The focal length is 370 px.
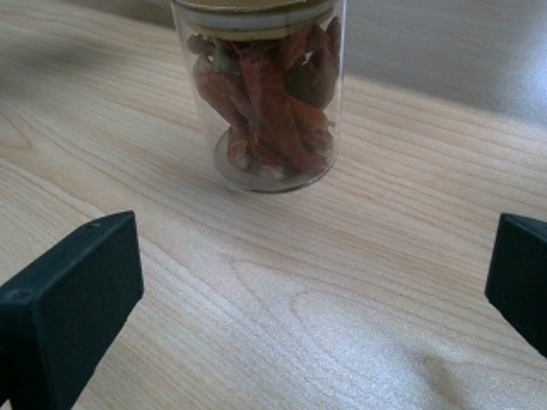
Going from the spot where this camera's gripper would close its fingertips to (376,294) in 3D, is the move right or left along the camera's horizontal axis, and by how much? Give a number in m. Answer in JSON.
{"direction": "right", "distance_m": 0.029}

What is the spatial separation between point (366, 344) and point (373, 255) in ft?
0.125

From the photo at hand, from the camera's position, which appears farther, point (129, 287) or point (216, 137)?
point (216, 137)

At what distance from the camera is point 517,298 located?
8.2 centimetres

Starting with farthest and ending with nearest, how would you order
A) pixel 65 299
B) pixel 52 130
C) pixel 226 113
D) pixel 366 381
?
pixel 52 130
pixel 226 113
pixel 366 381
pixel 65 299

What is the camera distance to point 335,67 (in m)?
0.153

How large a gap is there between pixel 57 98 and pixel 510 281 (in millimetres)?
273

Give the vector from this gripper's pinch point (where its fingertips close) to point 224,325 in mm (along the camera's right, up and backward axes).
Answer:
(-29, -38, -24)

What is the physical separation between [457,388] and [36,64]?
335 millimetres

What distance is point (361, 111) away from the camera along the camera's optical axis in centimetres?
21.8

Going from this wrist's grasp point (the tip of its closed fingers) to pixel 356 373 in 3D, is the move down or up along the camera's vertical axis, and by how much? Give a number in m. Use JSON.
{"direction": "down", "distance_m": 0.049}

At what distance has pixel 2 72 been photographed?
10.99 inches

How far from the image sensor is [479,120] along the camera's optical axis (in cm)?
20.6

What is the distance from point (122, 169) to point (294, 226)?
99 mm

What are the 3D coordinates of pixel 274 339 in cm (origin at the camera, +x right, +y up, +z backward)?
(0.0, -4.8, -13.2)

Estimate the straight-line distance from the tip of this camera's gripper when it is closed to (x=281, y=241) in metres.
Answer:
0.050

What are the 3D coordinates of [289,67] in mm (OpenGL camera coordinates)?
(6, 51, -137)

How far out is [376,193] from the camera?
175mm

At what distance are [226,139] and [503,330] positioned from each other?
0.426ft

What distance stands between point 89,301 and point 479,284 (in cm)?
13.5

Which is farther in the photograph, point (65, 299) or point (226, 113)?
point (226, 113)

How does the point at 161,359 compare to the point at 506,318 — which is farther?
the point at 161,359

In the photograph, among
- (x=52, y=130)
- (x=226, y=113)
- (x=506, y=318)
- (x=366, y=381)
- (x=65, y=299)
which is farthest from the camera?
(x=52, y=130)

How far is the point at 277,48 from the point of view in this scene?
13.1 cm

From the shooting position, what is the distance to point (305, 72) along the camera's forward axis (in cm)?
14.1

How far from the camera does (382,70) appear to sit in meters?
0.245

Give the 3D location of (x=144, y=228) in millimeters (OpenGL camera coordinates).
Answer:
(-59, -11, -171)
